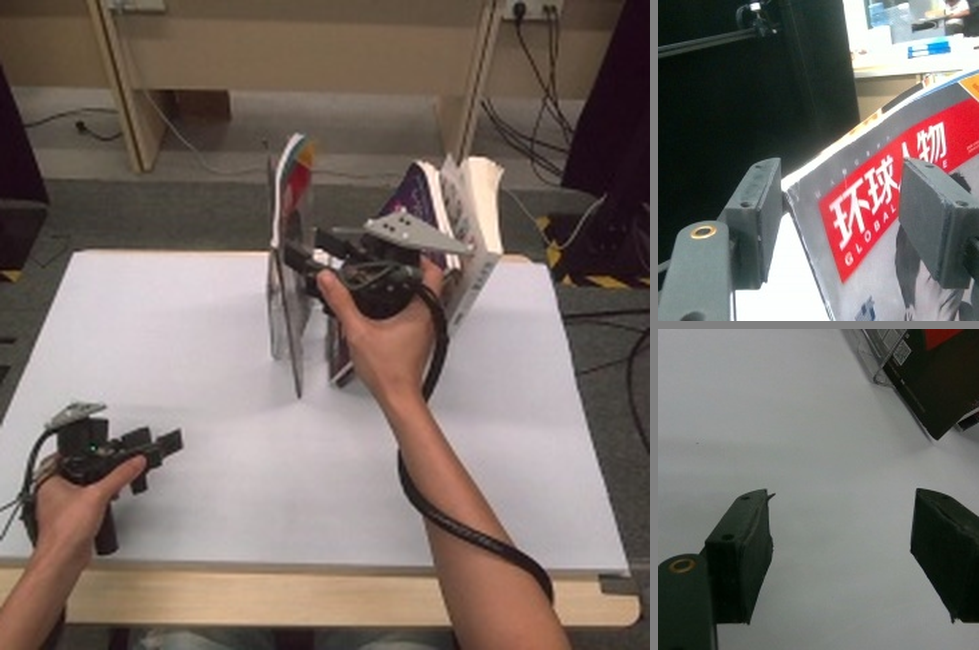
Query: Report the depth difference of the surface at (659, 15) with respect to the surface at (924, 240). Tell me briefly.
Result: 1.00 m more distance.
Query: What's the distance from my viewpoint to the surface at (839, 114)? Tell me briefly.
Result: 1.49 m, roughly.
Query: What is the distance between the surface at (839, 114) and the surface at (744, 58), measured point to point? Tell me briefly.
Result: Best guess: 0.53 m.
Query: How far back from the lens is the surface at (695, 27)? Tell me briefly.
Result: The camera is 1.17 m from the surface at (695, 27).
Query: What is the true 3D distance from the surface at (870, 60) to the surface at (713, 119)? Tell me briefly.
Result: 1.00 m
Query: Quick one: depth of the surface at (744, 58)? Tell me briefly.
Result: The depth is 1.32 m.
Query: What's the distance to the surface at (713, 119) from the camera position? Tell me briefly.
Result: Approximately 1.28 m.
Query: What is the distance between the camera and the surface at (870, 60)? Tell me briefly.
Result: About 1.76 m.
